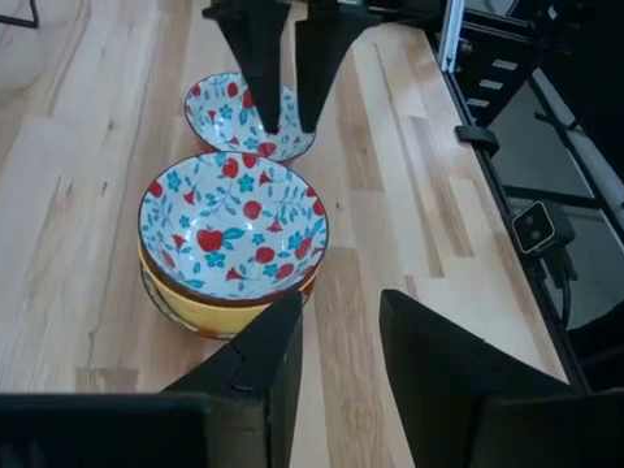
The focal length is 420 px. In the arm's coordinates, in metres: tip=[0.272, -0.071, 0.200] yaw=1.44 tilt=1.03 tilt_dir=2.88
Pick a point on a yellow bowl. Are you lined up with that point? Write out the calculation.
Yellow bowl: pixel (216, 319)
Spot straight below the gripper: (254, 466)
Offset right in the image ~ -0.035 m
Offset up in the image ~ 0.062 m
Image right, in the arm's axes = (cos(yaw), sin(yaw)) = (cos(1.44), sin(1.44)) = (0.130, 0.991)
Image up, in the arm's axes = (-sin(yaw), cos(yaw)) = (-0.991, 0.130)
Move = offset right * image right + offset up * image up = -0.035 * (0.130, 0.991) + 0.062 * (-0.991, 0.130) = (-0.066, -0.027) m
Goal = tip + move = (0.272, -0.071) + (-0.066, -0.027) = (0.206, -0.098) m
Length of the move = sqrt((-0.066)**2 + (-0.027)**2) = 0.071 m
Lined up (within 0.02 m)? 0.071 >= 0.02, so no
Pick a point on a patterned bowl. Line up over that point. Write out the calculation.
Patterned bowl: pixel (233, 220)
Spot straight below the gripper: (254, 466)
Offset right in the image ~ -0.034 m
Offset up in the image ~ 0.156 m
Image right, in the arm's axes = (cos(yaw), sin(yaw)) = (cos(1.44), sin(1.44)) = (0.130, 0.991)
Image up, in the arm's axes = (-sin(yaw), cos(yaw)) = (-0.991, 0.130)
Move = offset right * image right + offset up * image up = -0.034 * (0.130, 0.991) + 0.156 * (-0.991, 0.130) = (-0.159, -0.013) m
Goal = tip + move = (0.272, -0.071) + (-0.159, -0.013) = (0.113, -0.084) m
Length of the move = sqrt((-0.159)**2 + (-0.013)**2) = 0.160 m
Lined up to begin with (within 0.02 m)? 0.160 >= 0.02, so no
